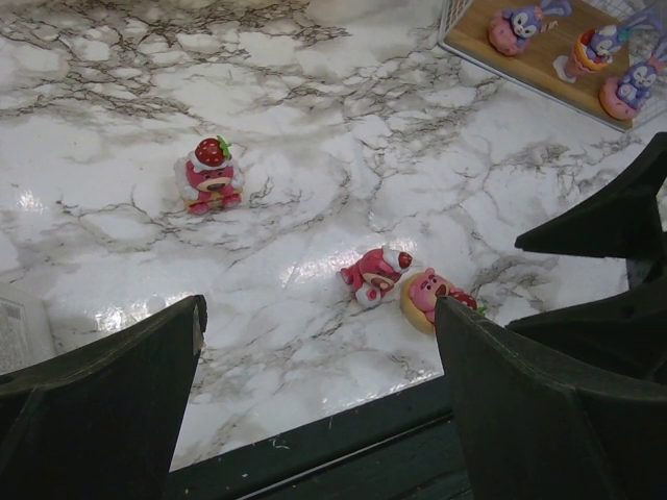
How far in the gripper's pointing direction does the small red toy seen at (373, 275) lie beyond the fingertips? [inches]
The approach depth from the fingertips to the small red toy seen at (373, 275) is about 4.8 in.
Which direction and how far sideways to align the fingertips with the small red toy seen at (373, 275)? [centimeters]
For the fingers to line up with the small red toy seen at (373, 275), the hand should shift 3.7 cm to the right.
